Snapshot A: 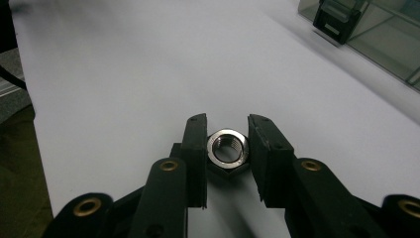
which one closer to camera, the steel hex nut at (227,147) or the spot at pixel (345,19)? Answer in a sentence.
It looks like the steel hex nut at (227,147) is nearer.
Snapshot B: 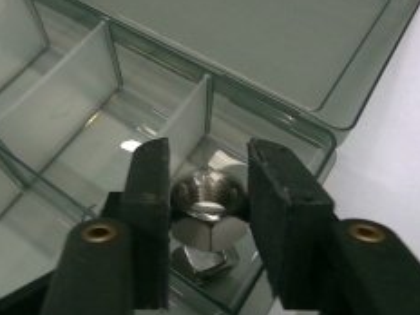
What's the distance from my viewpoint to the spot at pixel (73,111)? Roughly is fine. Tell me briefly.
About 160 mm.
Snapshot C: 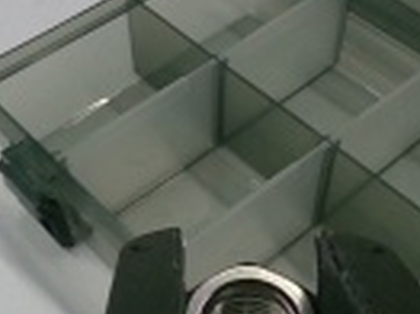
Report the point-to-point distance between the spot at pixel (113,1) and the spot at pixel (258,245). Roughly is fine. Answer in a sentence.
They're about 102 mm apart.
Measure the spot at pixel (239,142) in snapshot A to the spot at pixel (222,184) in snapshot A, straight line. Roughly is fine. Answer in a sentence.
My estimate is 23 mm.
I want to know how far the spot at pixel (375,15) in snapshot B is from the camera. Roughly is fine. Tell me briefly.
Depth: 208 mm.
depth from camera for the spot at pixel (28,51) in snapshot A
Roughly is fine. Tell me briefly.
About 168 mm from the camera.
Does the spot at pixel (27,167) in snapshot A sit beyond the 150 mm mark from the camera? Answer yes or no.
Yes
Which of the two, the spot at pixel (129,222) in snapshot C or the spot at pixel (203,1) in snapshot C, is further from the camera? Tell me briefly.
the spot at pixel (203,1) in snapshot C
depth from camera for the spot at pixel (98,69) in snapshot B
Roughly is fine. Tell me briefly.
Approximately 161 mm.
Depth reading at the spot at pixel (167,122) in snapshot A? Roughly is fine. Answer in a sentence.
That's 126 mm.
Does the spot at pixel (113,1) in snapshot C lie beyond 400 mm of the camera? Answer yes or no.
No
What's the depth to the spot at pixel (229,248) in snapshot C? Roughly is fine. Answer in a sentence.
The camera is 199 mm from the spot at pixel (229,248) in snapshot C.
